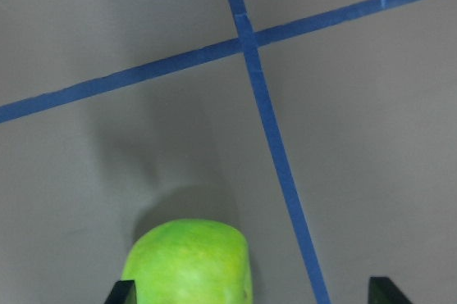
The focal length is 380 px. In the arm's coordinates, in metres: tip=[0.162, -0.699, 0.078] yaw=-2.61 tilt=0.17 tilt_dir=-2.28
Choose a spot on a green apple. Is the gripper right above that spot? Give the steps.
Green apple: at (188, 265)
Going straight down, the gripper lands at: (232, 255)
Gap right in the image ≈ -0.024 m
Gap up in the image ≈ -0.001 m
Image right, in the arm's axes = (cos(yaw), sin(yaw)) = (cos(-2.61), sin(-2.61)) = (-0.862, -0.507)
Image up, in the arm's axes = (-sin(yaw), cos(yaw)) = (0.507, -0.862)
Move = gap right × image right + gap up × image up = -0.024 × (-0.862, -0.507) + (-0.001) × (0.507, -0.862) = (0.020, 0.013) m
Target = tip + move = (0.162, -0.699) + (0.020, 0.013) = (0.182, -0.686) m
Length of the move = √(0.020² + 0.013²) = 0.024 m
Lined up (within 0.02 m)? 0.024 ≥ 0.02, so no
